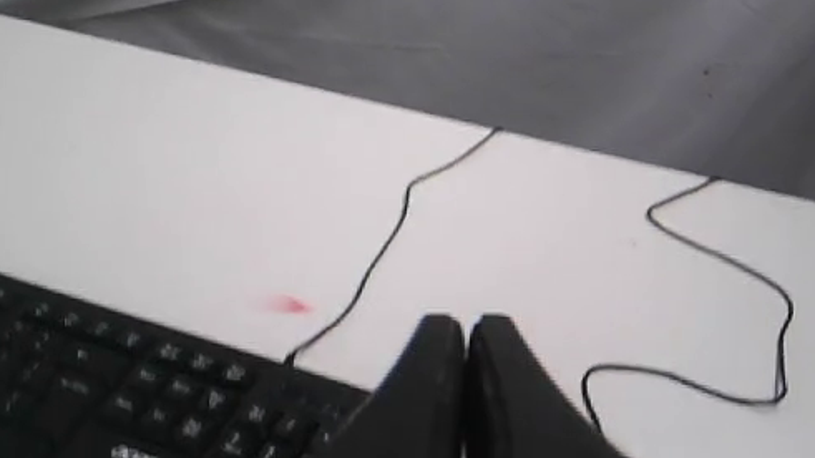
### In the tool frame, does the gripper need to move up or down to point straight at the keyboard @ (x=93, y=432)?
Down.

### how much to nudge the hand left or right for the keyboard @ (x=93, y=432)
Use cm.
Left 17.0 cm.

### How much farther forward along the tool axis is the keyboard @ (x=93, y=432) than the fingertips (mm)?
Around 228 mm.

